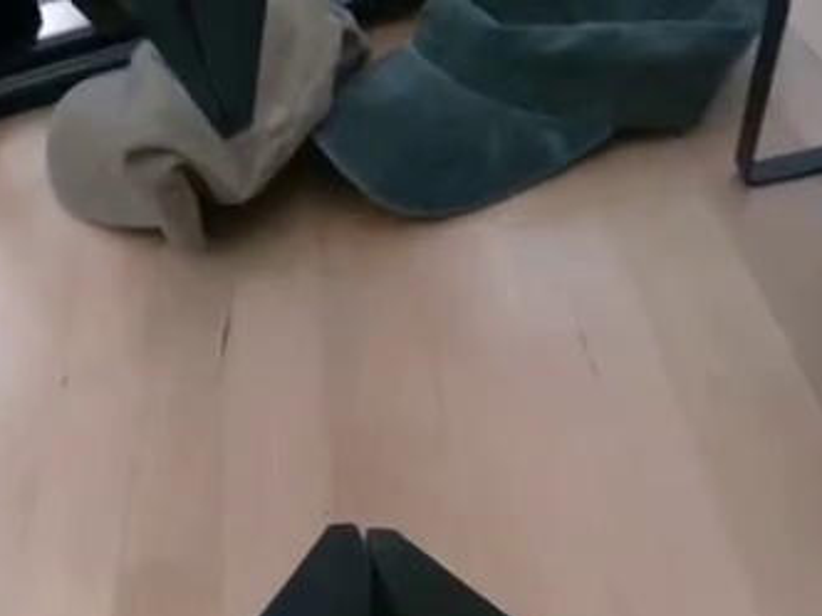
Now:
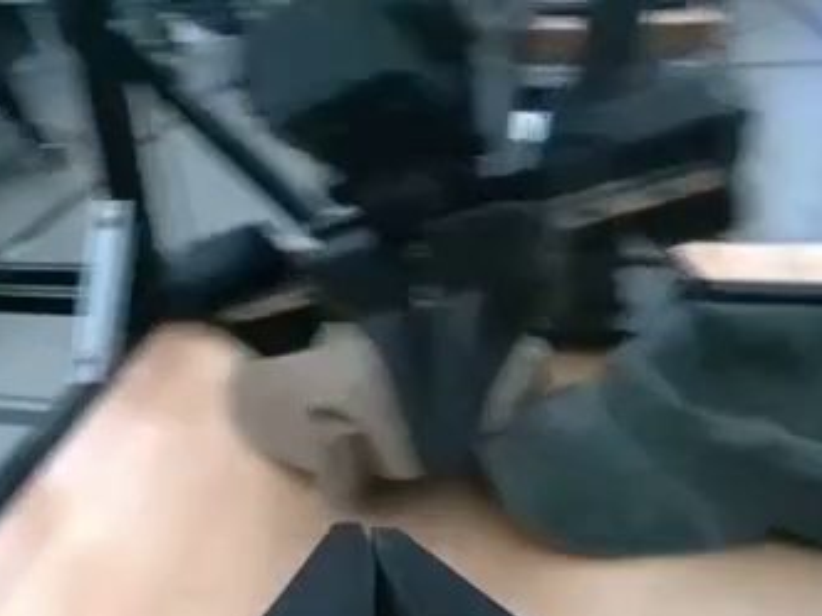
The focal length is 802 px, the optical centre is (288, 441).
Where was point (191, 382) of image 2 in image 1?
[9, 185]
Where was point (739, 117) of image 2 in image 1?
out of view
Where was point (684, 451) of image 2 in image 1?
[517, 76]
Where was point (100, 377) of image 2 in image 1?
out of view
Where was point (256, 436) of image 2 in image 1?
[90, 213]
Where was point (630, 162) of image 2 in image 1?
out of view
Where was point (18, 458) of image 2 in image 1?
out of view
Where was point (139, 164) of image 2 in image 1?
out of view
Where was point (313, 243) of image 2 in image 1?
out of view
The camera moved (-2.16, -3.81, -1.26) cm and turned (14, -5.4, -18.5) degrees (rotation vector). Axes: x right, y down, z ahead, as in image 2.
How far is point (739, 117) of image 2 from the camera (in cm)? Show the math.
In image 1: out of view, so can't triangulate
Estimated depth ≈ 20.8 cm
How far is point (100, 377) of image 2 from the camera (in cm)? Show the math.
In image 1: out of view, so can't triangulate
Estimated depth ≈ 62.7 cm
